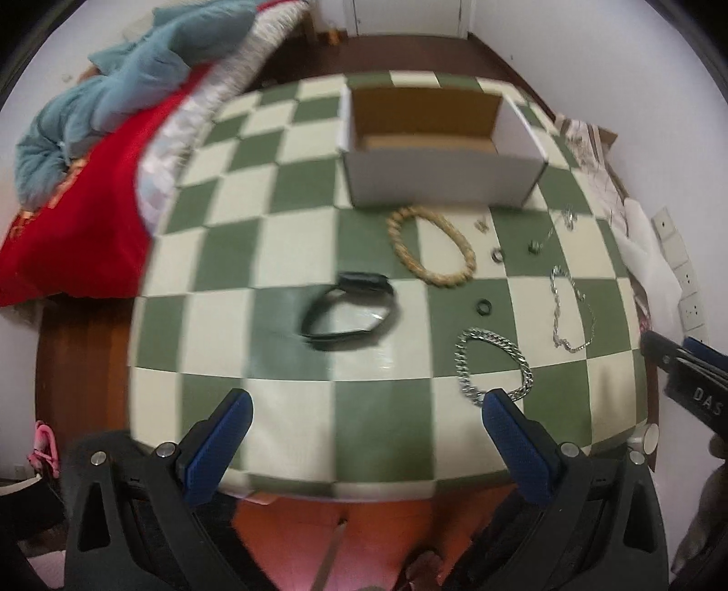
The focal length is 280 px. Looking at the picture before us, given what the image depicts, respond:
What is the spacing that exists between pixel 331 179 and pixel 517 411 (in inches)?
10.58

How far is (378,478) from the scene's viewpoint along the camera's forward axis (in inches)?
7.15

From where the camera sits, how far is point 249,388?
20.9 cm

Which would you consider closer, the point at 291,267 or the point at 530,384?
the point at 530,384

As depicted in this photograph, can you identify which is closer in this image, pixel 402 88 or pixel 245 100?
pixel 402 88

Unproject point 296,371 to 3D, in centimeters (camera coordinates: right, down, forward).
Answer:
(-5.5, 4.9, 21.2)

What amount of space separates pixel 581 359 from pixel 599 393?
41 mm

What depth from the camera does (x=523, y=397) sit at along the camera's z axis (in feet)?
0.628

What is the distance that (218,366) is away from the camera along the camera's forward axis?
21.6 cm

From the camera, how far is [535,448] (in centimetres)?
6.7

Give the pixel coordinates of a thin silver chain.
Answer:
[571,314]

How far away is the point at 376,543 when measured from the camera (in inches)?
19.75

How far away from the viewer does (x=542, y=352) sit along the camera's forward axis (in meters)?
0.201

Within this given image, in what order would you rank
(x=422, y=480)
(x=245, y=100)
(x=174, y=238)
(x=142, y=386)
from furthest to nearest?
(x=245, y=100) → (x=174, y=238) → (x=142, y=386) → (x=422, y=480)

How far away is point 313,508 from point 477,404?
58.1cm

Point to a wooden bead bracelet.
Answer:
(430, 246)

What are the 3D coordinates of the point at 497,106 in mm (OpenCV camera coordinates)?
(150, -232, 231)

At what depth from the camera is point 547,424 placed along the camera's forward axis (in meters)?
0.182

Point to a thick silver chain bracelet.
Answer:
(494, 364)

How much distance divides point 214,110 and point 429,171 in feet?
1.644

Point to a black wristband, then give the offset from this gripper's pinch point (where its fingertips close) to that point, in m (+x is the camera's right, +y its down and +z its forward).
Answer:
(348, 312), offset (-0.014, -0.032, 0.093)

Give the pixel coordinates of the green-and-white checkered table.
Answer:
(273, 182)
